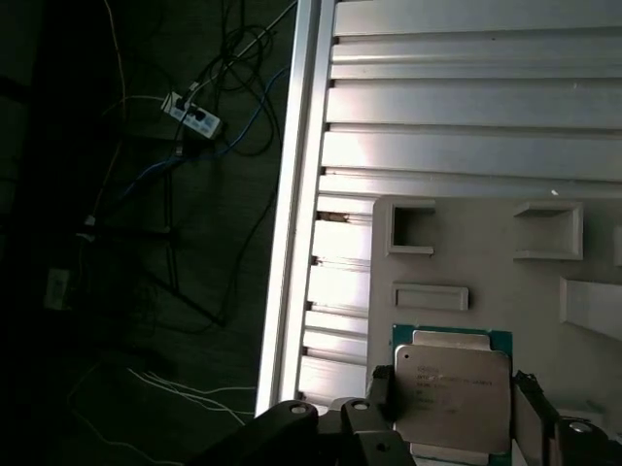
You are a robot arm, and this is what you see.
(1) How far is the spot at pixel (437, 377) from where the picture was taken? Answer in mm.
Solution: roughly 156 millimetres
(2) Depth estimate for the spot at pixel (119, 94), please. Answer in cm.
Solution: roughly 124.7 centimetres
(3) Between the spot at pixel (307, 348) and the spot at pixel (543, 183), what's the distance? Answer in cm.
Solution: roughly 22.3 centimetres
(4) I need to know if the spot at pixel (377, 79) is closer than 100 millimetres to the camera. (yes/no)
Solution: no
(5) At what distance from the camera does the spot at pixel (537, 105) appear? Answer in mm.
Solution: roughly 292 millimetres
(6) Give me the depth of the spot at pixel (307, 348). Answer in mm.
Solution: roughly 319 millimetres
